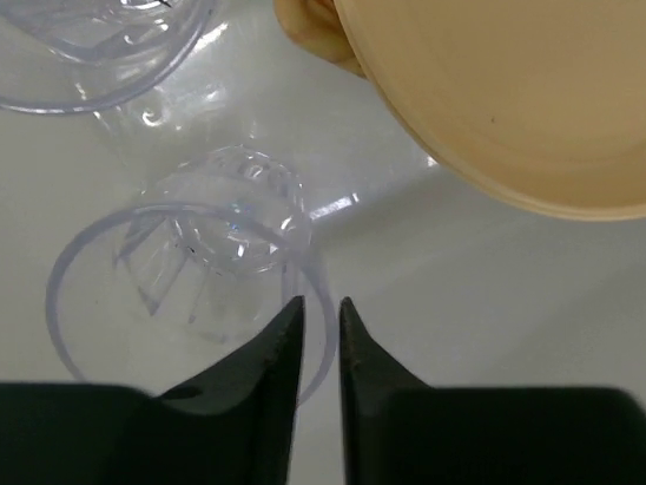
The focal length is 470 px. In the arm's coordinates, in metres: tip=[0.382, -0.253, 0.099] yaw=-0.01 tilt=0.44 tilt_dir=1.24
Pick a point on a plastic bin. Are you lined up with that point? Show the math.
Plastic bin: pixel (515, 319)
Spot straight below the gripper: (301, 211)
Offset right in the picture ≈ 0.124 m
Offset up in the picture ≈ -0.077 m
Picture right, in the arm's axes = (cos(yaw), sin(yaw)) = (cos(-0.01), sin(-0.01)) = (1.000, -0.010)
Picture up, in the arm's axes = (-sin(yaw), cos(yaw)) = (0.010, 1.000)
Move = offset right * picture right + offset up * picture up = 0.124 * (1.000, -0.010) + (-0.077) * (0.010, 1.000) = (0.123, -0.078) m
New position = tip + move = (0.382, -0.253) + (0.123, -0.078) = (0.505, -0.331) m
Length of the move = sqrt(0.123^2 + (-0.078)^2) = 0.146 m
Lined up (within 0.02 m)? 0.146 >= 0.02, so no
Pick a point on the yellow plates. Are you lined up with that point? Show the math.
Yellow plates: pixel (527, 71)
Spot straight below the gripper: (301, 211)
Offset right in the picture ≈ 0.078 m
Offset up in the picture ≈ 0.067 m
Picture right, in the arm's axes = (cos(yaw), sin(yaw)) = (cos(-0.01), sin(-0.01)) = (1.000, -0.010)
Picture up, in the arm's axes = (-sin(yaw), cos(yaw)) = (0.010, 1.000)
Move = offset right * picture right + offset up * picture up = 0.078 * (1.000, -0.010) + 0.067 * (0.010, 1.000) = (0.079, 0.066) m
New position = tip + move = (0.382, -0.253) + (0.079, 0.066) = (0.461, -0.187) m
Length of the move = sqrt(0.079^2 + 0.066^2) = 0.103 m
Lined up (within 0.02 m)? 0.103 >= 0.02, so no
